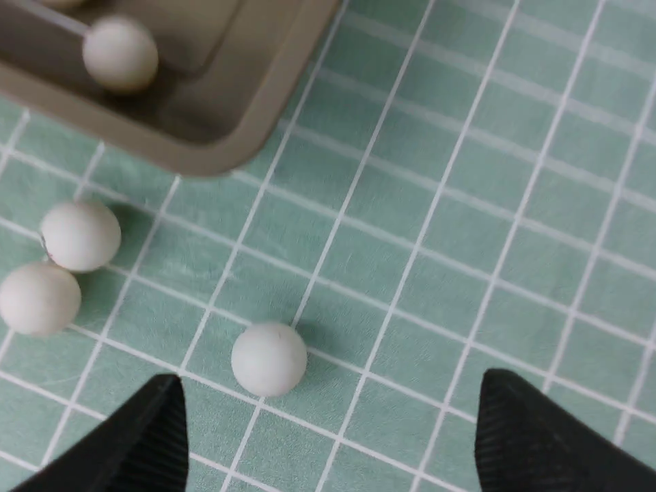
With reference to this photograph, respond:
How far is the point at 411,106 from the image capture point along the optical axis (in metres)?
0.378

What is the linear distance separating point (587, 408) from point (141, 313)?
0.851 feet

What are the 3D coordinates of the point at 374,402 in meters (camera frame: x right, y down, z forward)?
(0.027, 0.089, 0.351)

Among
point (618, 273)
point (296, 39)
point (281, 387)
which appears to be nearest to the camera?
point (296, 39)

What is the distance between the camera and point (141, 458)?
0.295ft

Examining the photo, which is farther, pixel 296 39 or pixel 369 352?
pixel 369 352

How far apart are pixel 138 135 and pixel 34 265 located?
108mm

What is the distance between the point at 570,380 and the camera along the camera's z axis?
35.7cm

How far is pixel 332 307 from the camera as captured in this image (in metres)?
0.358

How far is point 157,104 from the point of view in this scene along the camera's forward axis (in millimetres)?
366

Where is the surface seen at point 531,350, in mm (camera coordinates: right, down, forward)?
(117, 60, 359)

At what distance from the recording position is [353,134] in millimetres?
374

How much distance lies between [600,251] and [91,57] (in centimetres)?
31.0

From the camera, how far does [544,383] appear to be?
0.357 metres

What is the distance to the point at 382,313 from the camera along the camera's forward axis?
0.358 metres

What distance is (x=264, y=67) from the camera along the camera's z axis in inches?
14.64

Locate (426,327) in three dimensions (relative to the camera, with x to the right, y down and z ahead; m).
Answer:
(0.057, 0.047, 0.358)

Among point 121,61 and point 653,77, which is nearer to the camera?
point 121,61

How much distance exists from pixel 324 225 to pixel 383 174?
0.154ft

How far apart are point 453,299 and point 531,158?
9.8cm

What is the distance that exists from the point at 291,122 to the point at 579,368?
0.220 metres

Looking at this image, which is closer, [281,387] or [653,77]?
[281,387]

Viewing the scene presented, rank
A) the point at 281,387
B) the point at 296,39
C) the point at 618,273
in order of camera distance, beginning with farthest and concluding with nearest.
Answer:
the point at 618,273 > the point at 281,387 > the point at 296,39
